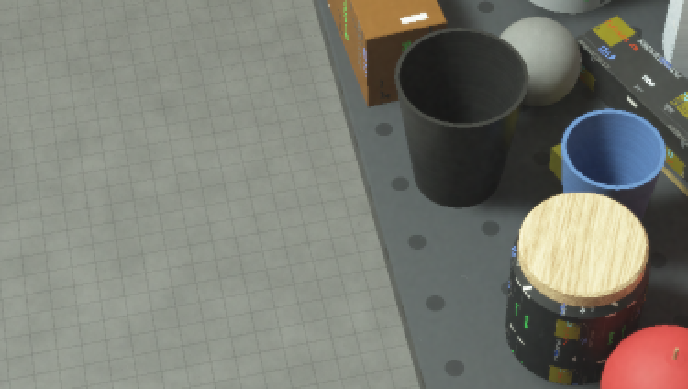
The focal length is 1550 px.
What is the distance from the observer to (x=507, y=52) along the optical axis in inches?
41.93

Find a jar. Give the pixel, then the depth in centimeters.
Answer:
(575,287), 93.6 centimeters

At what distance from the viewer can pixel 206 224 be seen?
220.3cm

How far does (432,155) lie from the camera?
105.8 centimetres

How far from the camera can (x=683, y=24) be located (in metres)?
1.134

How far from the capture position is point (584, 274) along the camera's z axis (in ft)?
3.091

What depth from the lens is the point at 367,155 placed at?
114.2 cm

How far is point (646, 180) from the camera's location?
99.3 centimetres
